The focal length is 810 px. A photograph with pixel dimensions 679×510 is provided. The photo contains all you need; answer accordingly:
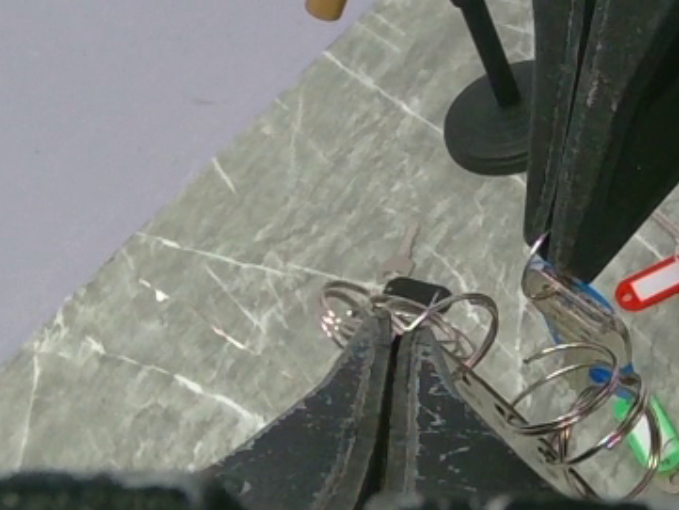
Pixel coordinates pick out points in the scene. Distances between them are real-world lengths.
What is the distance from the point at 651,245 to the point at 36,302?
48.2cm

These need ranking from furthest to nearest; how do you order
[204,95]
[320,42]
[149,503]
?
[320,42] > [204,95] > [149,503]

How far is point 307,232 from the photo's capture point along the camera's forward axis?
0.613m

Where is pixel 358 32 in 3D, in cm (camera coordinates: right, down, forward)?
(2.0, -21.1, 77.3)

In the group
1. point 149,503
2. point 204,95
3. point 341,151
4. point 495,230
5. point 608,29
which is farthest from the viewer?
point 204,95

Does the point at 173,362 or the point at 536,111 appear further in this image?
the point at 173,362

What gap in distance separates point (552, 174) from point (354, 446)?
0.207 ft

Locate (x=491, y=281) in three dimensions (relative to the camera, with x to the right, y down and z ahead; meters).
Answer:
(0.096, 0.016, 0.500)

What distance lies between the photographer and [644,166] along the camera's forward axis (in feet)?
0.421

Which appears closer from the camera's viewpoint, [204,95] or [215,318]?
[215,318]

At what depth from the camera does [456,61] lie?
0.674 metres

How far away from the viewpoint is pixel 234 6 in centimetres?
71.1

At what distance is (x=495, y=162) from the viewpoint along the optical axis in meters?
0.556

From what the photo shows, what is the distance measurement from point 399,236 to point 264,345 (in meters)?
0.118

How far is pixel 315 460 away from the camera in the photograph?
8.5 cm

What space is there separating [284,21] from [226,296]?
283mm

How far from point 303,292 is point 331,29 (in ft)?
1.056

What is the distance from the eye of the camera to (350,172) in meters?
0.638

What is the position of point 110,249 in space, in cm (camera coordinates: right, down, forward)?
(-19.0, -0.5, 71.1)

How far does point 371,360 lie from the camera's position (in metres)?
0.121

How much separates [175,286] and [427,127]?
0.753 ft

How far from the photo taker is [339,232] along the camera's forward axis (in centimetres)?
59.6

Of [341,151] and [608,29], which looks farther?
[341,151]
